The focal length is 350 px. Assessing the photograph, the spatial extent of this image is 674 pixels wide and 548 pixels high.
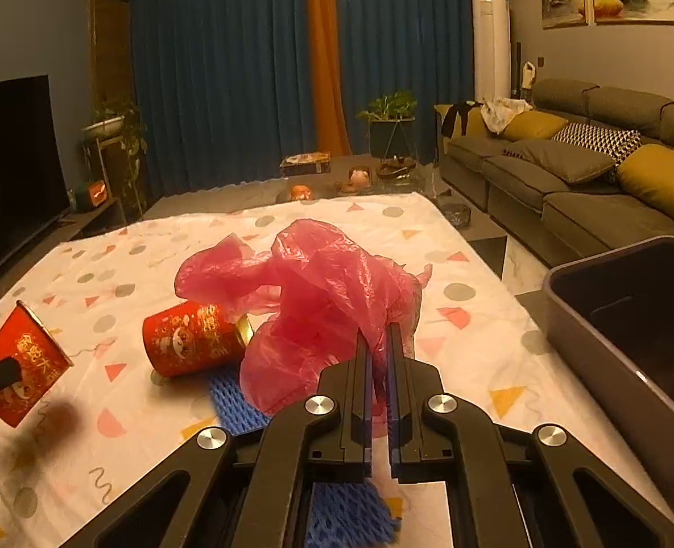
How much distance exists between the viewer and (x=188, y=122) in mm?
2823

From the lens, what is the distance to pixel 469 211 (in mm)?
1007

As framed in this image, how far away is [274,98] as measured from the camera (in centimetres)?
280.6

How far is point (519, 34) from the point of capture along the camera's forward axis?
2.38 meters

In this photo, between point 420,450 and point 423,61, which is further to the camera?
point 423,61

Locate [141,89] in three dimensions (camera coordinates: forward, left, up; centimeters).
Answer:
(260.5, 190.1, 166.6)

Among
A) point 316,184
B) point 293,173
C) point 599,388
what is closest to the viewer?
point 599,388

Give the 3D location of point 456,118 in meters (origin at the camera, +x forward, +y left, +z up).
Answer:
(2.358, -0.885, 1.172)

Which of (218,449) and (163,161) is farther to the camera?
(163,161)

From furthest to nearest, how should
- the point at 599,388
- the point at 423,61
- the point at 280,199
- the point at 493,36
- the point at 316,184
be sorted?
the point at 423,61, the point at 493,36, the point at 316,184, the point at 280,199, the point at 599,388

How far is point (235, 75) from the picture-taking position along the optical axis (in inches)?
105.17

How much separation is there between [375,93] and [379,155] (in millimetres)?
1956

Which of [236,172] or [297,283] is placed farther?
[236,172]

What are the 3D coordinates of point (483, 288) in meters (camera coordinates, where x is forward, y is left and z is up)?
(0.332, -0.146, -0.016)

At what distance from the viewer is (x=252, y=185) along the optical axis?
9.968 ft

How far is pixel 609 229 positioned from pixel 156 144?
11.435 feet

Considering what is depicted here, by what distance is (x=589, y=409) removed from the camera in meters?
0.19

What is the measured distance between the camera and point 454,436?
2.67 inches

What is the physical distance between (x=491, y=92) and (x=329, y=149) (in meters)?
1.57

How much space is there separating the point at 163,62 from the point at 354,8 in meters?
1.80

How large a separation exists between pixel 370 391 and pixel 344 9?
3322mm

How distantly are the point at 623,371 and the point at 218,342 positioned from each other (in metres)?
0.27

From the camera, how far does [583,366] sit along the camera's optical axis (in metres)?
0.20
